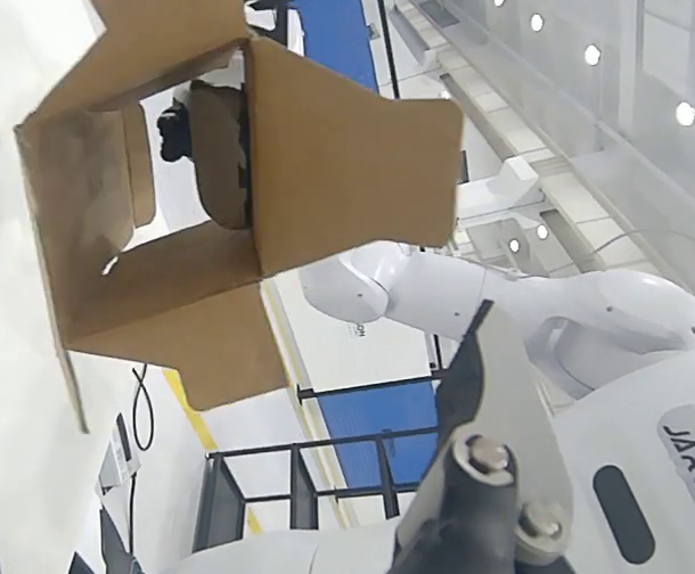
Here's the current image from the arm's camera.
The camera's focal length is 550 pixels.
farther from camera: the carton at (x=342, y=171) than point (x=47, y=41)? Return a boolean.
False
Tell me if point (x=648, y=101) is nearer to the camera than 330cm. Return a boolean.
False
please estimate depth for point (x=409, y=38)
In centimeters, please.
680.6cm
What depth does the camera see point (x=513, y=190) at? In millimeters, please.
6218mm
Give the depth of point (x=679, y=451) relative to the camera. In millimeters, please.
405mm
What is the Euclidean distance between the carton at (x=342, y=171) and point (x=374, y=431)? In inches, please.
152.2in
